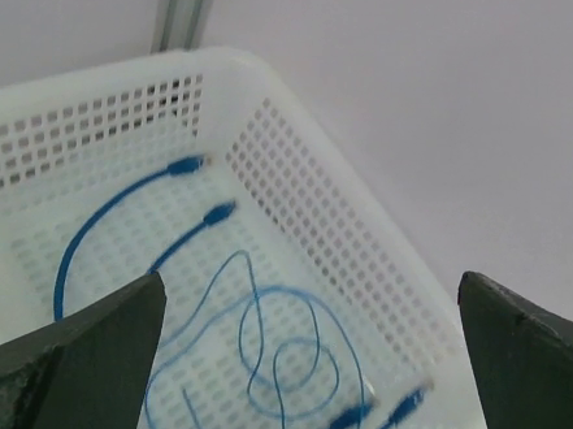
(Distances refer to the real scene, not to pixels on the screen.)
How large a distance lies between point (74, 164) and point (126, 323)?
291mm

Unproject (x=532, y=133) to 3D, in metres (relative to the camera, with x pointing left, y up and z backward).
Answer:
(-0.147, 0.049, -0.296)

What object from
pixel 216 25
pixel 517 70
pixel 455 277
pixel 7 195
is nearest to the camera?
pixel 517 70

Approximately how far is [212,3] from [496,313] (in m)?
0.384

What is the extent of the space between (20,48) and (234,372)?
27.5cm

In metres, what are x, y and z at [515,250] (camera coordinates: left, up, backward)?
(-0.160, -0.025, -0.345)

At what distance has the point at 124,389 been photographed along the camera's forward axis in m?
0.120

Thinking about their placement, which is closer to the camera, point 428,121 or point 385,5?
point 385,5

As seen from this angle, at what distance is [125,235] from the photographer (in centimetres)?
40.1

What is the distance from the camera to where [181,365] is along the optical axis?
14.50 inches

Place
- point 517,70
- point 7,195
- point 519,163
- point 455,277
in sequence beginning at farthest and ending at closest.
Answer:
point 455,277 → point 7,195 → point 519,163 → point 517,70

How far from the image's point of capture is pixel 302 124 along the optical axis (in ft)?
1.304

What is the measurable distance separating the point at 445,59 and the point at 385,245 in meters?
0.138

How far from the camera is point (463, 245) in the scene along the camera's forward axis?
0.374 meters

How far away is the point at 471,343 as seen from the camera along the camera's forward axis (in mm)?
138

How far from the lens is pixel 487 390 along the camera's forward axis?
12.4cm

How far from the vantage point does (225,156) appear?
460mm

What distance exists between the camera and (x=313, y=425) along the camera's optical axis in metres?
0.377

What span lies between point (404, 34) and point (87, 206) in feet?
0.863

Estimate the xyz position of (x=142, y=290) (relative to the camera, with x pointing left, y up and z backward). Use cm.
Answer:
(3.7, -2.0, -13.3)

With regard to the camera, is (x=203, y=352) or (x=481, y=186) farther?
(x=203, y=352)

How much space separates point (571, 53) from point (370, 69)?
131mm

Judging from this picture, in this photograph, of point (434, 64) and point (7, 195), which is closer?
point (434, 64)
